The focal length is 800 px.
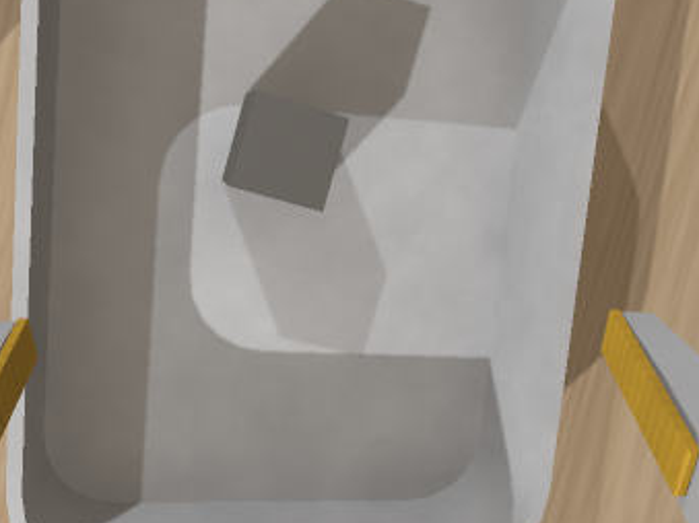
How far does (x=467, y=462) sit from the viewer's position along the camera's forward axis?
1.316 ft

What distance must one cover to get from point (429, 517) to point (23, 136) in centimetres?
24.8

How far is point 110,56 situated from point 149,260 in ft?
0.291

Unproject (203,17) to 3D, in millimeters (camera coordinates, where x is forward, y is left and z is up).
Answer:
(335, 63, 104)

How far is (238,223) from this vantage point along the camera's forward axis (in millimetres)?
354

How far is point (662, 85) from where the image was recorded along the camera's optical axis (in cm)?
39.5

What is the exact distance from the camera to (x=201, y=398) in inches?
14.29

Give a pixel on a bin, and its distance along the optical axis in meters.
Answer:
[254,314], 0.362 meters

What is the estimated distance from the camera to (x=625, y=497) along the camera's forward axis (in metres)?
0.430

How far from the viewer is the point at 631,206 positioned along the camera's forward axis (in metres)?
0.402

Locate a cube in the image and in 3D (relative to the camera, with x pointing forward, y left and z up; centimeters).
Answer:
[285,151], at (31.4, 2.6, 4.4)

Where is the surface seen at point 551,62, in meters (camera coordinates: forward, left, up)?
(0.348, -0.087, 0.086)

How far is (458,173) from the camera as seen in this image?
37.5 cm

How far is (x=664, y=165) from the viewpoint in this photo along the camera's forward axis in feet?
1.322
